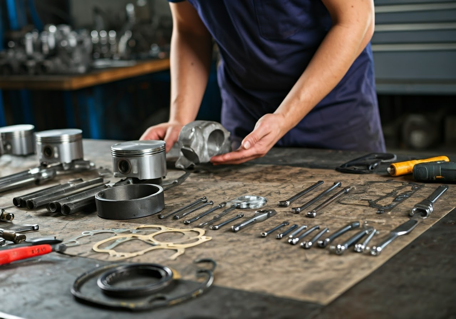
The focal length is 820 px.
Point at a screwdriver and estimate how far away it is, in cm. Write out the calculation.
Location: (410, 165)
Edges: (388, 171), (447, 157)
Span in pixels = sqrt((447 - 388)**2 + (171 - 157)**2) = 61 px
Physical span ~ 10.7 cm
Distance = focal length * physical span / span in pixels = 820 * 10.7 / 61 = 143.8 cm
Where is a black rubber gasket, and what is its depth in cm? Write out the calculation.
Location: (150, 299)
Edges: (73, 295), (211, 284)
Span in pixels = sqrt((211 - 73)**2 + (295 - 284)**2) = 138 px
Physical span ~ 17.2 cm
Distance = focal length * physical span / span in pixels = 820 * 17.2 / 138 = 102.2 cm
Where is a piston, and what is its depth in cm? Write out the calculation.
Location: (139, 159)
Edges: (112, 158), (166, 161)
Span in pixels = sqrt((166 - 112)**2 + (161 - 158)**2) = 54 px
Physical span ~ 9.3 cm
Distance = focal length * physical span / span in pixels = 820 * 9.3 / 54 = 141.2 cm
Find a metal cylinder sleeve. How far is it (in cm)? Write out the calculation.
Location: (129, 201)
Edges: (97, 204), (163, 197)
Span in pixels = sqrt((163 - 97)**2 + (204 - 197)**2) = 66 px
Physical span ~ 10.5 cm
Distance = focal length * physical span / span in pixels = 820 * 10.5 / 66 = 130.5 cm
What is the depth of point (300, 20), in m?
1.676
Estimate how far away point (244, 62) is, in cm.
174.3
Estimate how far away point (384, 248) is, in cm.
112.5
